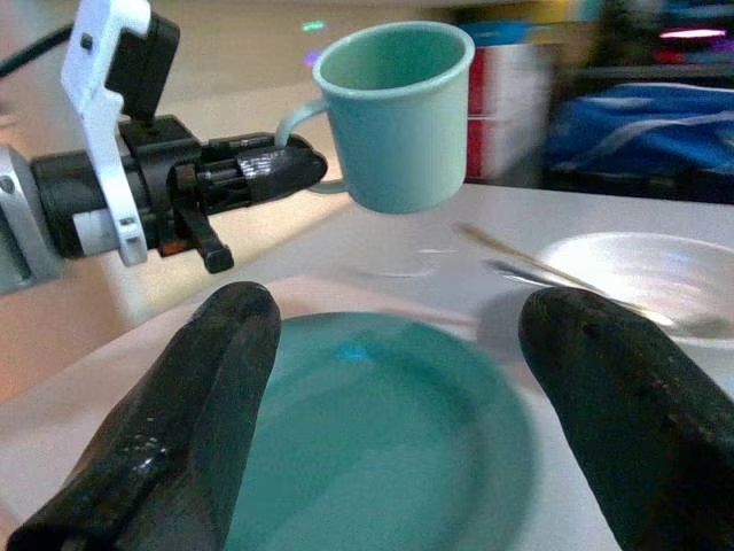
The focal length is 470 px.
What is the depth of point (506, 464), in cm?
22.2
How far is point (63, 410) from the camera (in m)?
0.332
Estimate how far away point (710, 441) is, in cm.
5.6
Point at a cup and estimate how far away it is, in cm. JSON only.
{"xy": [385, 138], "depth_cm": 22.8}
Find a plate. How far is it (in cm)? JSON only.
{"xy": [393, 439], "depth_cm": 26.0}
